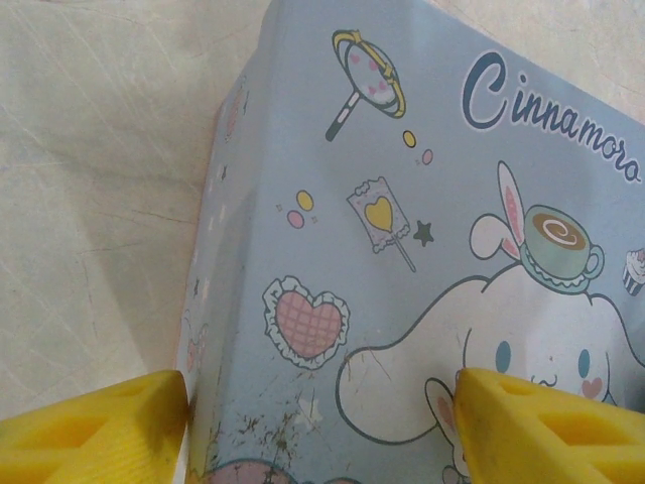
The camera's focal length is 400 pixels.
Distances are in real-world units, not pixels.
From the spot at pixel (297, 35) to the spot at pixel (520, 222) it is 7.6 cm.
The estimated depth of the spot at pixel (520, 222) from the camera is 10.9 cm.
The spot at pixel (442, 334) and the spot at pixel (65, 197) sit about 11.9 cm from each other.
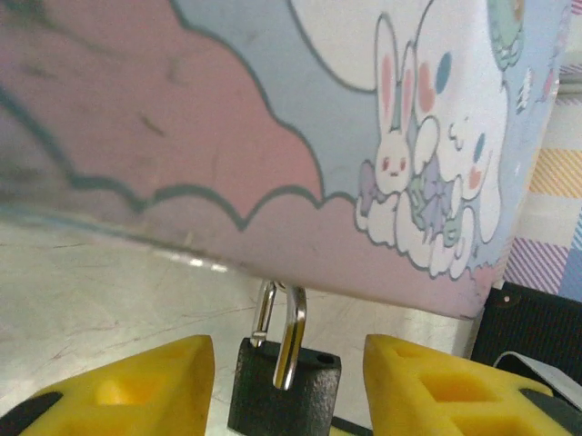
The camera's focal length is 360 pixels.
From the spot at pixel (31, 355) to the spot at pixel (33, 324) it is 0.9 cm.
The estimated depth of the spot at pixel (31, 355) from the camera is 9.2 cm.
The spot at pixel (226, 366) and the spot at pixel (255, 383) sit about 5.1 cm from each other.
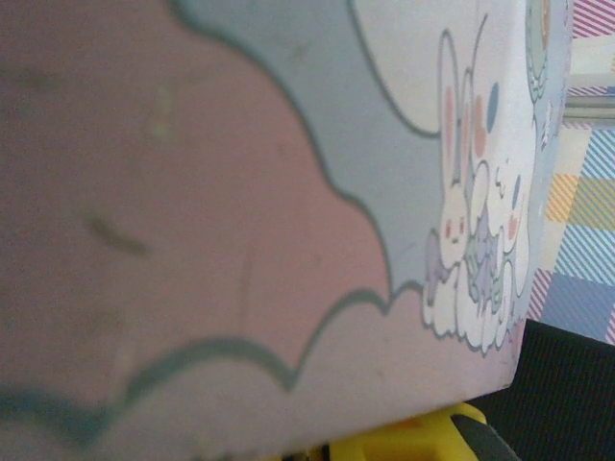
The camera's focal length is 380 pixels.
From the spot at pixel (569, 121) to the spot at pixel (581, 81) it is 9.0 cm.
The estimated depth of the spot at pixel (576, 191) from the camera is 65.1 cm.
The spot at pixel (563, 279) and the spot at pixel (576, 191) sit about 15.6 cm from each other.
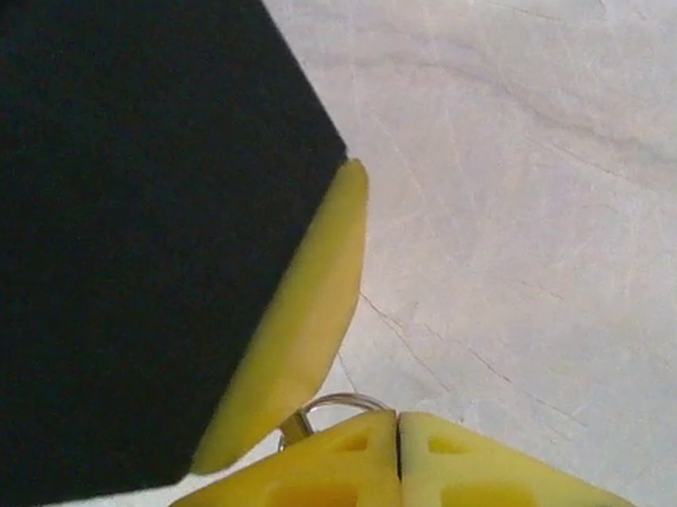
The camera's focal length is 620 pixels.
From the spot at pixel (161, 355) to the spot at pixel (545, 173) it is 20.7 cm.
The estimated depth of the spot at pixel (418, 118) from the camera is 25.6 cm.
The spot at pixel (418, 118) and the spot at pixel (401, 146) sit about 1.6 cm from each other.
